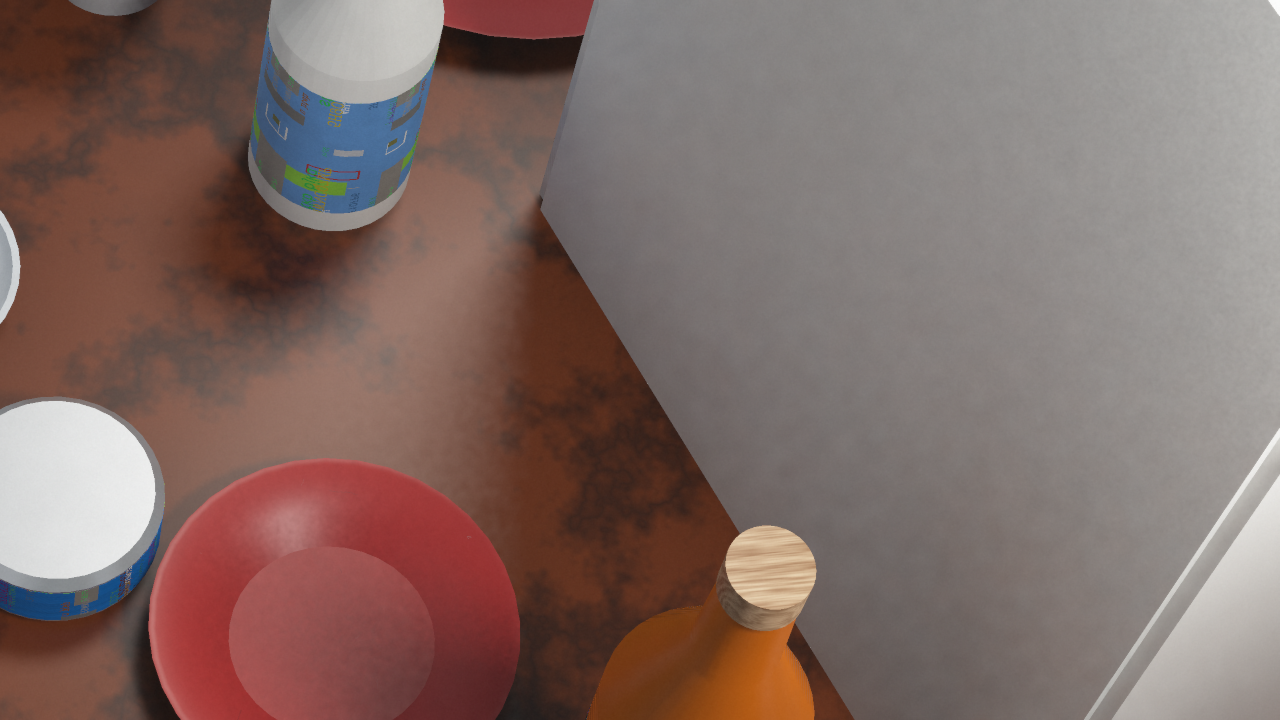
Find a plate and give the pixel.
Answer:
[333,602]

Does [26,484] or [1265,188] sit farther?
[26,484]

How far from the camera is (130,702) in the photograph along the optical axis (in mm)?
1572

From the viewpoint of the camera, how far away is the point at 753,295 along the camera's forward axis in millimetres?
1544

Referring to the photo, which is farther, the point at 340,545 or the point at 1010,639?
the point at 340,545

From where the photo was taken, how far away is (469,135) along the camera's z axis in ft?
5.635

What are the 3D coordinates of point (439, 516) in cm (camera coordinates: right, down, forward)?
(-8.0, 6.3, 161.3)

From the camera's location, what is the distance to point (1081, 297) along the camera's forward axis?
51.65 inches

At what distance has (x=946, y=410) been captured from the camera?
4.704 ft

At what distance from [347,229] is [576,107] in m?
0.122

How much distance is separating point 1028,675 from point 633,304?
27.9 cm

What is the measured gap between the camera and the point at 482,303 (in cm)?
168.1

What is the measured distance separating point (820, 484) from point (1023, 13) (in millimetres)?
330

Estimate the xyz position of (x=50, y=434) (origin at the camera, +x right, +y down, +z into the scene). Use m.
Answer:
(-0.231, 0.029, 1.581)

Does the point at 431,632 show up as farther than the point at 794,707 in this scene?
Yes

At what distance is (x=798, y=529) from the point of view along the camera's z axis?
62.77 inches

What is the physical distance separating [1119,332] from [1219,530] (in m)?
0.071

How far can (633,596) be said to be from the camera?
1.629m
